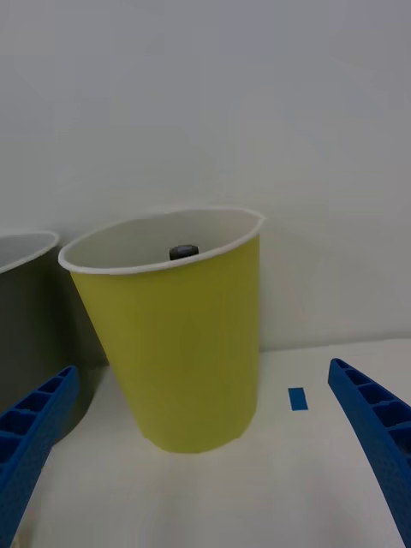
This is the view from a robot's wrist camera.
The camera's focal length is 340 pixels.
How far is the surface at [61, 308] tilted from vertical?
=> around 6°
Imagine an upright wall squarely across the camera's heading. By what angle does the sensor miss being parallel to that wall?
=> around 22°
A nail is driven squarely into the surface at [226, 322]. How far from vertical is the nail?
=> around 83°
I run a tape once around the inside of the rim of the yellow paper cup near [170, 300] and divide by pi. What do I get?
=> around 7 inches
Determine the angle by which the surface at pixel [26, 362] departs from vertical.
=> around 5°
